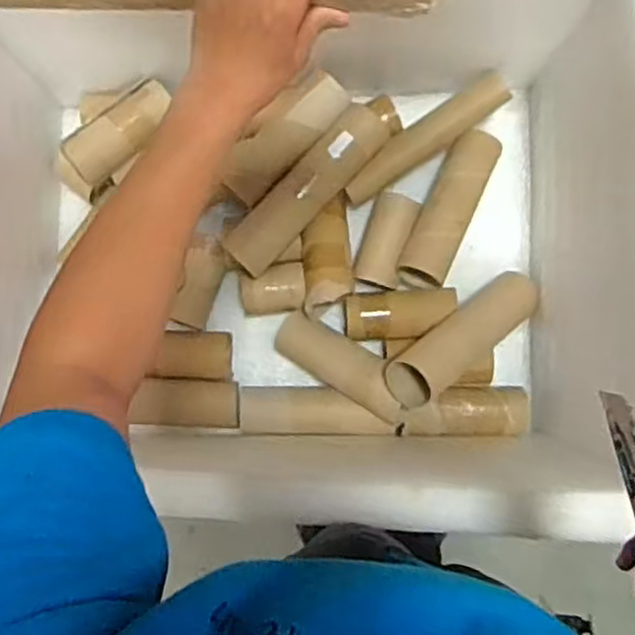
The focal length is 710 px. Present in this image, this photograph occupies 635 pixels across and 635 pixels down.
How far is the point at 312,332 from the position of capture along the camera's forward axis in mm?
1182

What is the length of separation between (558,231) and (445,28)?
1.283ft

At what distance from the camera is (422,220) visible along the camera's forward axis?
1.190 m

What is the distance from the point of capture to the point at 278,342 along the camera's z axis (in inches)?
47.30

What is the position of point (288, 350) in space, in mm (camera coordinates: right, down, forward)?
(-49, 56, 1195)

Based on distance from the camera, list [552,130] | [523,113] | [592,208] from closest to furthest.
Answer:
[592,208]
[552,130]
[523,113]

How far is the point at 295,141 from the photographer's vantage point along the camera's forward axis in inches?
44.38

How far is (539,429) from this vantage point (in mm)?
1205

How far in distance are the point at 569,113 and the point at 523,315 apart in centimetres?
30.6

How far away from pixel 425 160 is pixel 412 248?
0.614ft

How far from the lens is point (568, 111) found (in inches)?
42.12

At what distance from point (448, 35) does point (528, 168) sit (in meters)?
0.262

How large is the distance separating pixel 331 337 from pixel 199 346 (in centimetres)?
22.0

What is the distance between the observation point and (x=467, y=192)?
3.837 ft

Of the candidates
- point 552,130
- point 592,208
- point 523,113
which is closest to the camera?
point 592,208

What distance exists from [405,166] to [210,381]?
498 millimetres

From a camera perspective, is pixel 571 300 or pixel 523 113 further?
pixel 523 113

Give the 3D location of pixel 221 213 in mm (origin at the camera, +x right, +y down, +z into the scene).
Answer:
(-160, -172, 1182)

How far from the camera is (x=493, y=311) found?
111.9 centimetres

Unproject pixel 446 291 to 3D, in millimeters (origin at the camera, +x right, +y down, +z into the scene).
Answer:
(212, -43, 1194)

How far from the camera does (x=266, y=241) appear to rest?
3.804 feet

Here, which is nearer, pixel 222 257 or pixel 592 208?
pixel 592 208

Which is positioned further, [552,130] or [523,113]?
[523,113]
